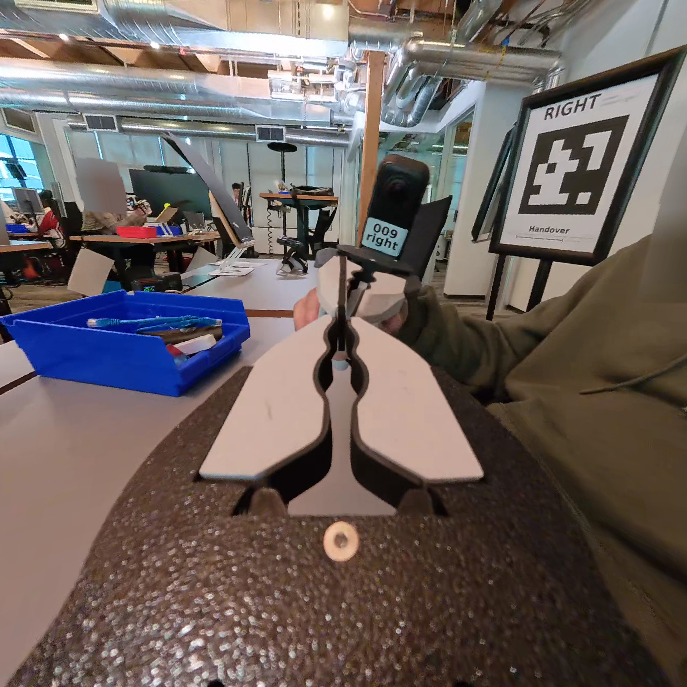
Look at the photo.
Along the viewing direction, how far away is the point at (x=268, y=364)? The distance between the lens and the point at (x=268, y=364) is 9.5 cm.
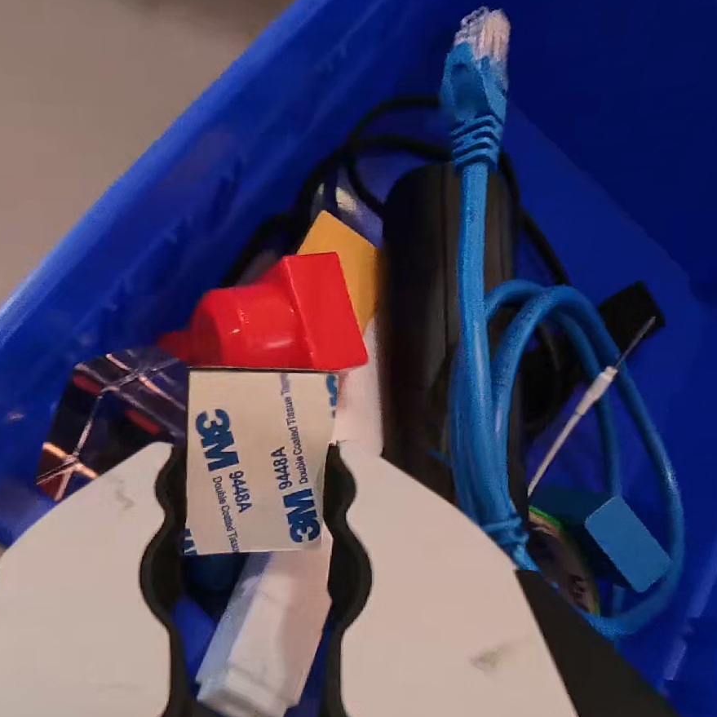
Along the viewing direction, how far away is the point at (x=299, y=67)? The distance between the lens and the point at (x=299, y=67) is 17.4 cm.
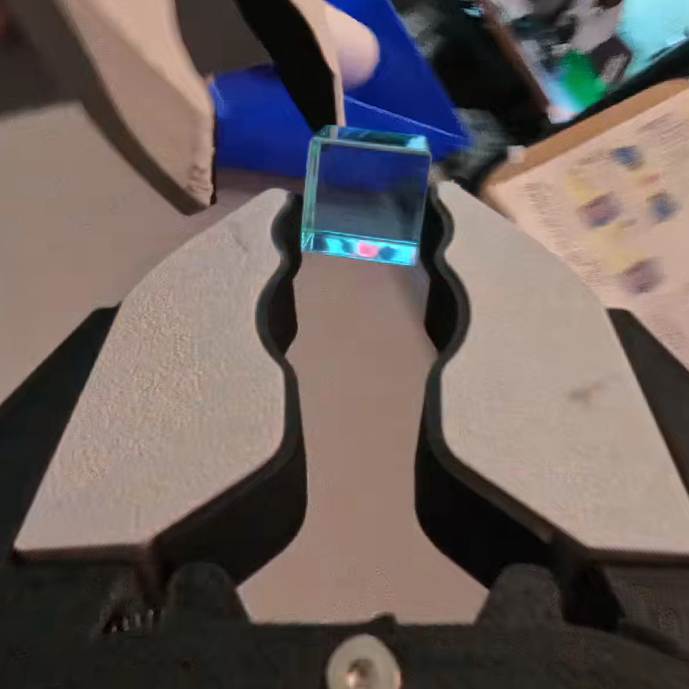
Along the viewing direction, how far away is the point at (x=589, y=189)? The distance between the lens and the point at (x=589, y=189) is 51.9 cm.
